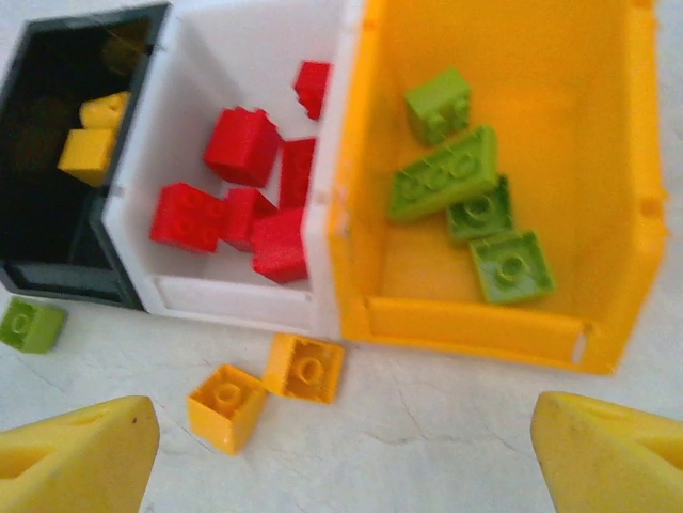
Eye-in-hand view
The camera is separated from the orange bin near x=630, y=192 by one hundred forty-nine millimetres.
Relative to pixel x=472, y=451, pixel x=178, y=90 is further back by thirty-five millimetres.
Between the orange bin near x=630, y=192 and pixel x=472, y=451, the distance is one hundred thirty-eight millimetres.
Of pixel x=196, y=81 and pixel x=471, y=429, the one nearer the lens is pixel x=471, y=429.
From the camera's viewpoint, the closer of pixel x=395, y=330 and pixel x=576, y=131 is pixel x=395, y=330.
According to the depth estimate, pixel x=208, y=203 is two hundred thirty-five millimetres from the camera.
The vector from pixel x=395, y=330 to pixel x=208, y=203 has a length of one hundred twenty-four millimetres.
